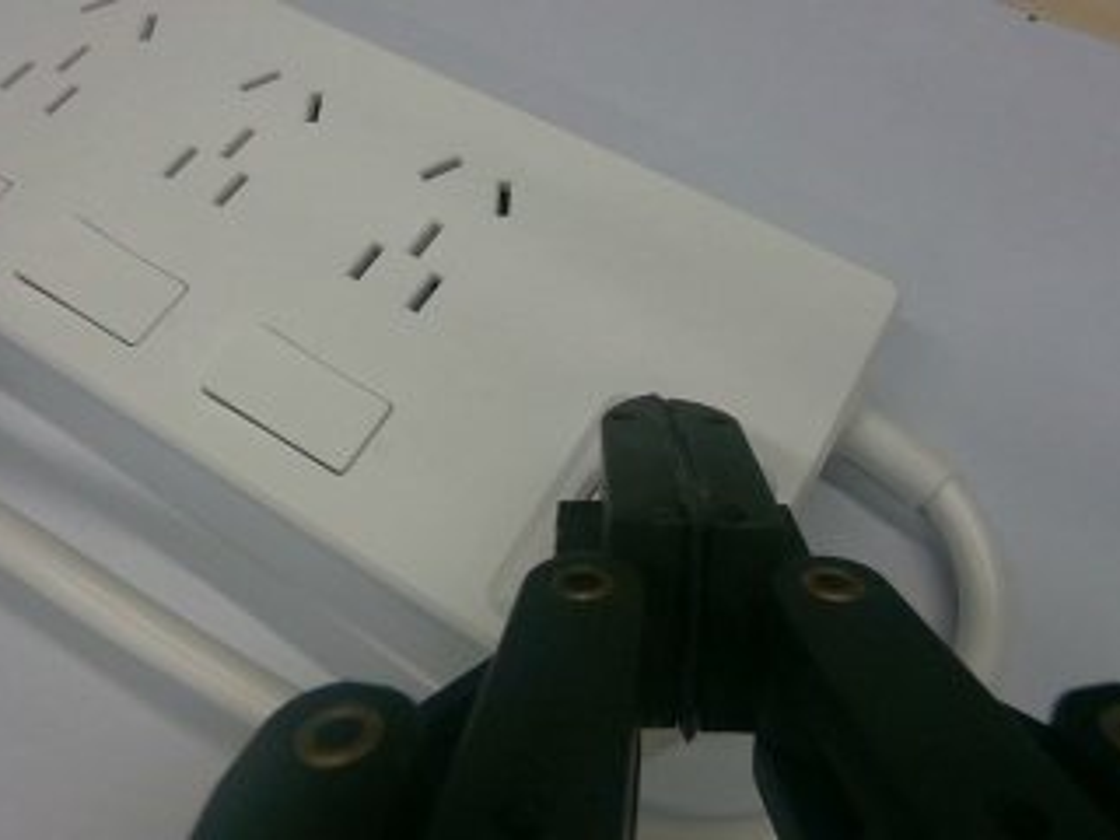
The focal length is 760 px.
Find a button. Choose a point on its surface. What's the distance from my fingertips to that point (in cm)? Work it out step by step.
Where the fingertips would meet: at (657, 463), depth ≈ 11.2 cm
Button: at (302, 400), depth ≈ 12.1 cm
Ahead = object depth − fingertip depth = 12.1 − 11.2 = 0.9 cm
Right of the fingertips ≈ -5.6 cm
Down from the fingertips ≈ -0.9 cm
Total distance = √(ahead² + right² + down²) = √(0.9² + (-5.6)² + (-0.9)²) = 5.7 cm
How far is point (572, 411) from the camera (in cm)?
12.0
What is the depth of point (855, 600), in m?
0.070
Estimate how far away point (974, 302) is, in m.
0.156
